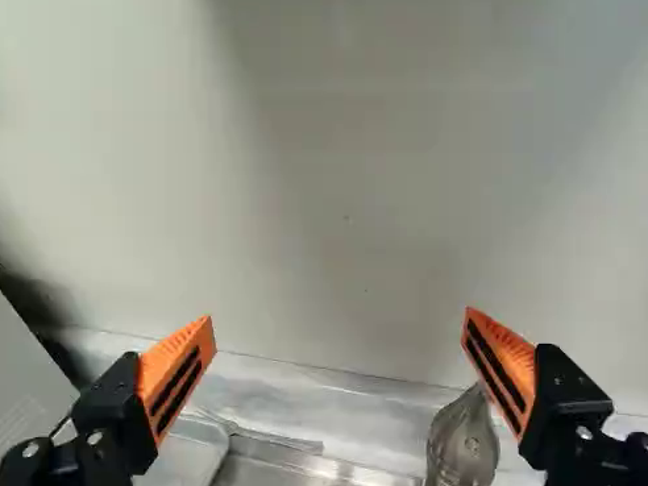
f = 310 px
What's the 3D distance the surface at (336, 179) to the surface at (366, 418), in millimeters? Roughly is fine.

approx. 280 mm

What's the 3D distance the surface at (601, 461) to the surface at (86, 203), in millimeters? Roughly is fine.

approx. 434 mm

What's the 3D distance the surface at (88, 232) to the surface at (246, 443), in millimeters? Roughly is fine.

approx. 318 mm

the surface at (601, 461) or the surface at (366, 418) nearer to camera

the surface at (601, 461)

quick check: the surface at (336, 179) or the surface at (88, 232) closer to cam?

the surface at (336, 179)

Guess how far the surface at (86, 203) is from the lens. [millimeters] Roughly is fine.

approx. 340 mm

